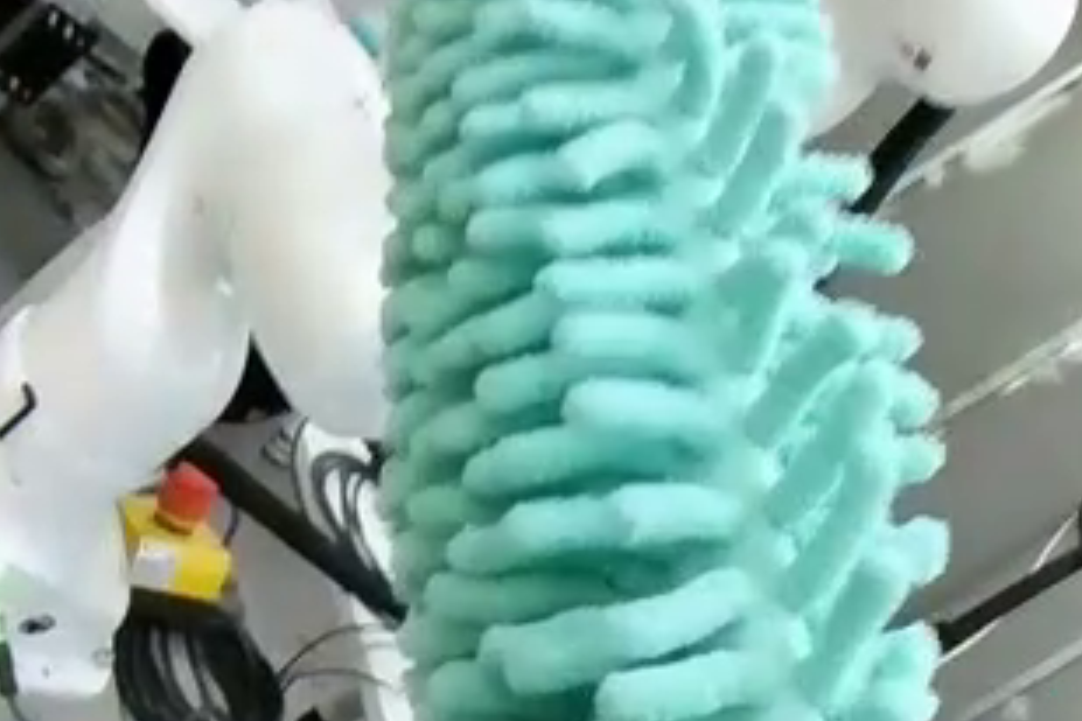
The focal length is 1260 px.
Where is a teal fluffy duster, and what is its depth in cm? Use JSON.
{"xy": [663, 439], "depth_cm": 15.9}
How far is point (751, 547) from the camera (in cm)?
15.8
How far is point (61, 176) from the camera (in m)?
2.62
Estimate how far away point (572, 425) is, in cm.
15.8
